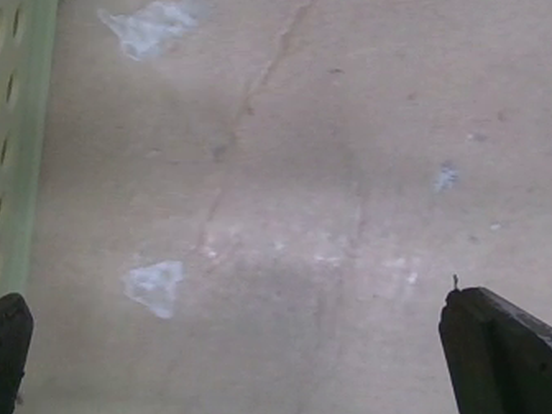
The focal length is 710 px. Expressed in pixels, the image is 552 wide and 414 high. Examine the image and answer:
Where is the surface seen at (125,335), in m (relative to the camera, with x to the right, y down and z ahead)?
(-0.042, 0.036, 0.199)

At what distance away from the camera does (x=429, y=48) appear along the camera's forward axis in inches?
7.15

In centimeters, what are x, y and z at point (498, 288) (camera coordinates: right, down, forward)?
(6.6, 2.4, 20.9)

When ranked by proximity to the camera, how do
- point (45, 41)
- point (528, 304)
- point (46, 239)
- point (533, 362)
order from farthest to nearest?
point (528, 304) > point (46, 239) > point (45, 41) > point (533, 362)

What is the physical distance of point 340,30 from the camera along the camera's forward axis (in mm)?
177

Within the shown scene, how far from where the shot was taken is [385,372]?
8.43 inches

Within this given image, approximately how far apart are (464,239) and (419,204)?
1.8 cm

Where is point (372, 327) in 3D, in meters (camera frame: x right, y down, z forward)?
(0.028, 0.035, 0.208)

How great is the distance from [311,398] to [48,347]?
0.078m

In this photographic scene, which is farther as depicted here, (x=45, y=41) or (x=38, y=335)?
(x=38, y=335)

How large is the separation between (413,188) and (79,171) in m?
0.089

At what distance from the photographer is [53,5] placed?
0.165 metres

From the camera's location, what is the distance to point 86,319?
7.73 inches

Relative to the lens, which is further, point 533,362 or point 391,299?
point 391,299

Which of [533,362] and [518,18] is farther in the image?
[518,18]

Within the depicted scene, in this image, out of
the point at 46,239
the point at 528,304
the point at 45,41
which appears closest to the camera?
the point at 45,41

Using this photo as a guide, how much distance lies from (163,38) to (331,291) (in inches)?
3.30

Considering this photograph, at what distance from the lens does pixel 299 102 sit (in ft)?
0.598

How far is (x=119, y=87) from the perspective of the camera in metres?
0.176

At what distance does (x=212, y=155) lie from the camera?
18.4 cm

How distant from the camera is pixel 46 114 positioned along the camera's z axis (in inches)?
6.91

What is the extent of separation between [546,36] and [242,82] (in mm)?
81

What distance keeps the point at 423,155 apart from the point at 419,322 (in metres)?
0.052
